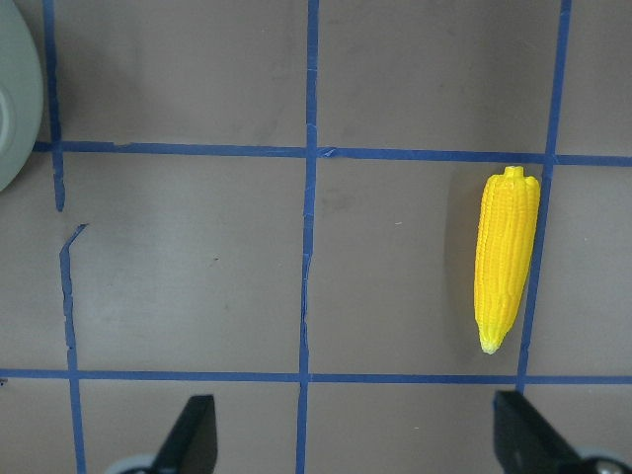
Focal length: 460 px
[request] State the lateral offset of the corn at pixel [510, 202] with respect to the gripper tips.
[reply] 159 millimetres to the right
[request] How much does the wrist need to advance for the fingertips to be even with the corn at pixel [510, 202]?
[reply] 264 millimetres
